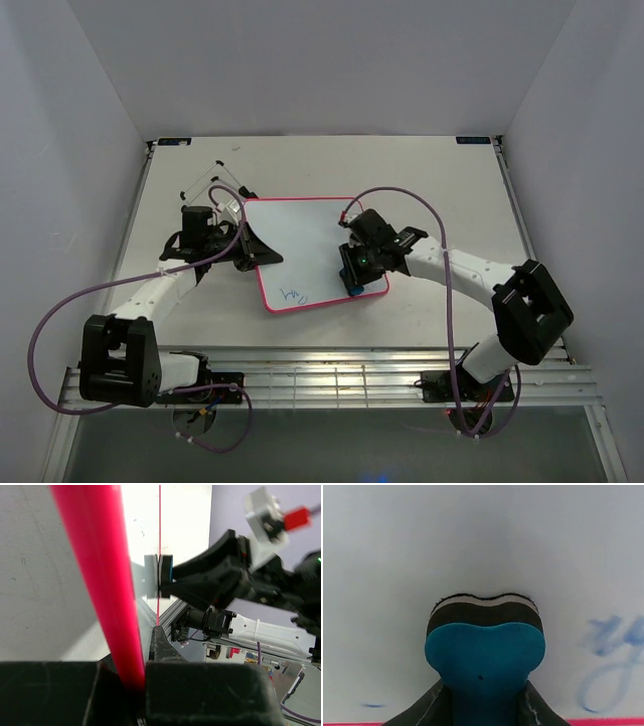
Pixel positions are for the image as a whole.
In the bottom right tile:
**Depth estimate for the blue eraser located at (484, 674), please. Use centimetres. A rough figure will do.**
around 12 cm

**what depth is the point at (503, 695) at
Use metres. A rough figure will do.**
around 0.13 m

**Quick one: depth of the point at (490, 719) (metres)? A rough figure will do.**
around 0.13 m

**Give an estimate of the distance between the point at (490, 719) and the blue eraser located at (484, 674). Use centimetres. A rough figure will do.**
around 2 cm

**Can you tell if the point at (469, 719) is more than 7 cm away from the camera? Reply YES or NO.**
YES

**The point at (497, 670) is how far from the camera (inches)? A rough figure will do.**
around 5 in

